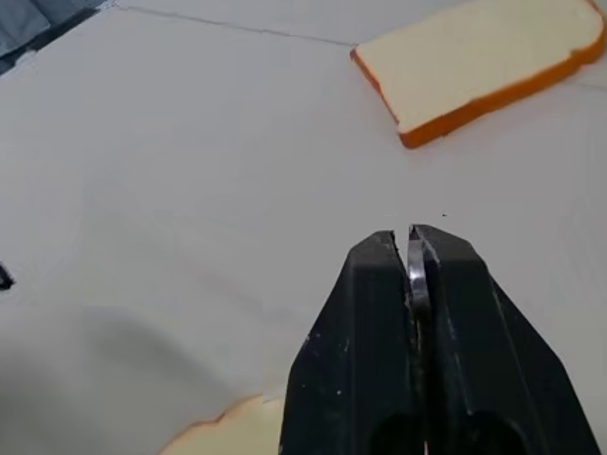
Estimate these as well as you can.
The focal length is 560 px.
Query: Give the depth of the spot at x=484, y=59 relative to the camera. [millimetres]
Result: The distance between the lens and the spot at x=484, y=59 is 302 mm.
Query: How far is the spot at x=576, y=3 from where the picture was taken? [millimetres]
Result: The spot at x=576, y=3 has a depth from the camera of 305 mm.
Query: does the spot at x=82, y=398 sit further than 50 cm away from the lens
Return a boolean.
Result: False
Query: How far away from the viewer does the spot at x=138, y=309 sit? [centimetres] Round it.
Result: The camera sees the spot at x=138, y=309 at a depth of 28 cm.
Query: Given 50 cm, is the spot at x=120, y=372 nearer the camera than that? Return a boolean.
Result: True
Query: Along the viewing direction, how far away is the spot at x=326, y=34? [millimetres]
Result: The distance from the camera to the spot at x=326, y=34 is 411 mm.
